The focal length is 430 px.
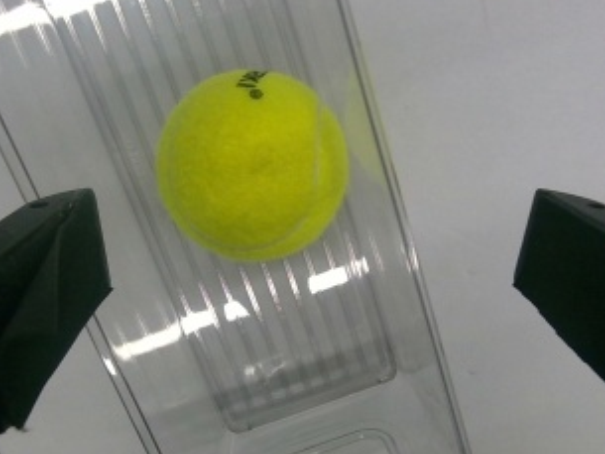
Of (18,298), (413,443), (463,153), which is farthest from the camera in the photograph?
(413,443)

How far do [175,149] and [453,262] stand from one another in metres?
0.15

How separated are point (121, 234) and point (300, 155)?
0.343 ft

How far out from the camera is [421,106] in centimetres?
19.6

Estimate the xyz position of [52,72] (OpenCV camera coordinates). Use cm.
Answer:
(-10.3, -6.4, 17.5)

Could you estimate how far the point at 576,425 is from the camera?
0.24 m

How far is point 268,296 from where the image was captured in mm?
206

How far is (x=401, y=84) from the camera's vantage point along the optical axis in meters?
0.19

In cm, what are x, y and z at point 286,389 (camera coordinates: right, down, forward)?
(-0.8, 8.2, 21.6)

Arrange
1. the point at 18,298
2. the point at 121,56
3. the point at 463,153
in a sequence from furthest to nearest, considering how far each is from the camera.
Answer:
1. the point at 463,153
2. the point at 121,56
3. the point at 18,298

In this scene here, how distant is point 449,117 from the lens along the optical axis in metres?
0.20

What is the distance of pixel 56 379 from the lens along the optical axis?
0.20m

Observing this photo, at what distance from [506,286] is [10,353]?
21.7 centimetres

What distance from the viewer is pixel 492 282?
21.9 cm

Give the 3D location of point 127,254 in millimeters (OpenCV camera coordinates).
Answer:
(-79, 13, 193)

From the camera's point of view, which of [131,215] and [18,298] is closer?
[18,298]

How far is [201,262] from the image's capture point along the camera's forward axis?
7.80 inches

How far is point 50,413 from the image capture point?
0.664 feet

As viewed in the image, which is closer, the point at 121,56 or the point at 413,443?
the point at 121,56

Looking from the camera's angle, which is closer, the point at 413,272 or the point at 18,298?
the point at 18,298

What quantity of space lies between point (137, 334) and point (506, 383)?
19.3 centimetres

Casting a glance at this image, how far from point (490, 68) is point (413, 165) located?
55mm
